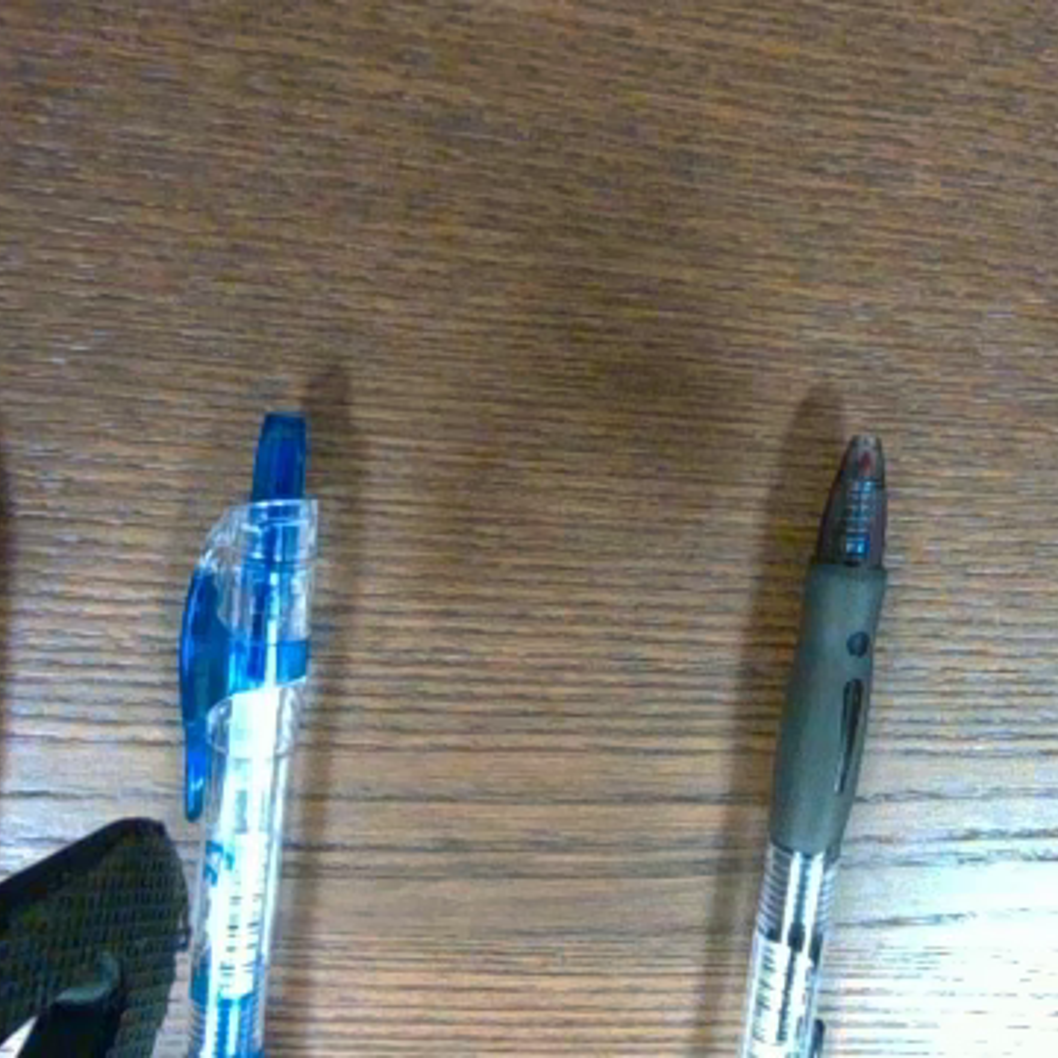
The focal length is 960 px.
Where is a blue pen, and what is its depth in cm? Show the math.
Position in the image: (251, 592)
Endpoints: (186, 732), (292, 739)
Size in pixels = √((292 − 186)² + (739 − 732)²) = 106 px
True size ≈ 1.4 cm
Depth = focal length × true size ÷ size in pixels = 960 × 1.4 ÷ 106 = 12.7 cm
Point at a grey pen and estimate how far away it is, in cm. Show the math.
Position in the image: (830, 680)
Endpoints: (781, 742), (859, 753)
Size in pixels = √((859 − 781)² + (753 − 742)²) = 79 px
True size ≈ 1.0 cm
Depth = focal length × true size ÷ size in pixels = 960 × 1.0 ÷ 79 = 12.2 cm
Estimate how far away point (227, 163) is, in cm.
11.6
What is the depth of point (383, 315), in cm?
12.1
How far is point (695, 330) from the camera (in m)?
0.13
